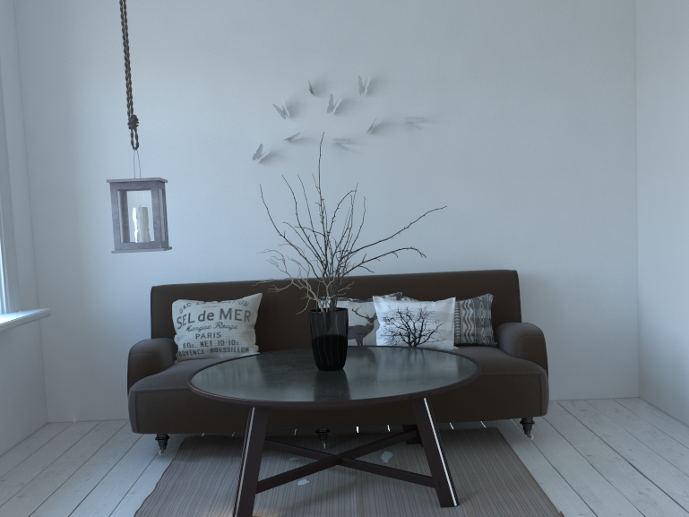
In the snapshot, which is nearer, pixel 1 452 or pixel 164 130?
pixel 1 452

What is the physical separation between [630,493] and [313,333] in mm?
1479

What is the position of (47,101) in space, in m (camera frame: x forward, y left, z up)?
(4.76, 1.77, 0.93)

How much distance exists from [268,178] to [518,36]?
1701 millimetres

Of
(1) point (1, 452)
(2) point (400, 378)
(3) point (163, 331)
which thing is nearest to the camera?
(2) point (400, 378)

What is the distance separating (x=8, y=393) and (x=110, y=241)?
42.1 inches

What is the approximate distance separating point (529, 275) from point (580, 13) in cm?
156

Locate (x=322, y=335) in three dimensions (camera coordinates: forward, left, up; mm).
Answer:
(3476, 95, -339)

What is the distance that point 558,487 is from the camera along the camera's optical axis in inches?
131

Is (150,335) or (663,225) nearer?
(663,225)

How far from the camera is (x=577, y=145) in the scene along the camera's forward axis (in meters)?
4.80

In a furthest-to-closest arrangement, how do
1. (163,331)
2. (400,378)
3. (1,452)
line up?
(163,331) → (1,452) → (400,378)

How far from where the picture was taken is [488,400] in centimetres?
387

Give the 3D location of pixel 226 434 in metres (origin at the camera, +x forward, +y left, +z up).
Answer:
(4.41, 0.66, -0.99)

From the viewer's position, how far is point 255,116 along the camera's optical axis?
4779 millimetres

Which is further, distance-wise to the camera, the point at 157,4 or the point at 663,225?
the point at 157,4

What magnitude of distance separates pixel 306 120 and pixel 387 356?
5.45 feet

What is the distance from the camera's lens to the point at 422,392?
9.84 ft

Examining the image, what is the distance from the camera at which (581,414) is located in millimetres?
4517

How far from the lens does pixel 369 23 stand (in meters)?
4.76

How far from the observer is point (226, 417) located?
387cm

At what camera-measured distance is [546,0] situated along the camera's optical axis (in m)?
4.76

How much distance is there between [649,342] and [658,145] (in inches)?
45.1
